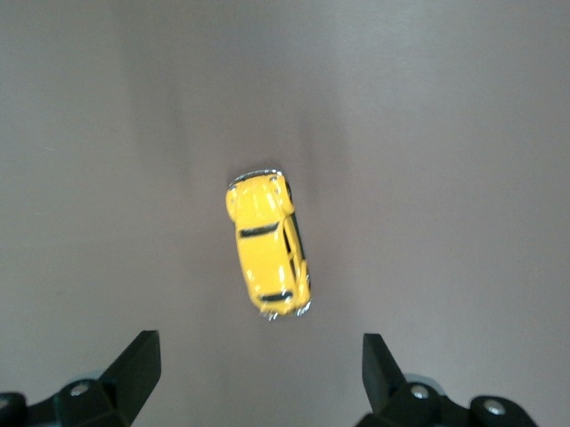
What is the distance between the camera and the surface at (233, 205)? 24.8 cm, roughly.
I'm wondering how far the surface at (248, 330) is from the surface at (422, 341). Around 13.7 cm.
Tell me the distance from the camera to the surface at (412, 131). I'd estimate 24.4 cm.
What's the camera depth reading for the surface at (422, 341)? Estimated at 26.3 cm.
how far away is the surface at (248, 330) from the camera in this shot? I'd estimate 28.4 cm.
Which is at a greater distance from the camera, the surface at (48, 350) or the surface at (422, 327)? The surface at (48, 350).
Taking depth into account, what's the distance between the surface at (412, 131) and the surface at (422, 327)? Roughly 14.8 cm.
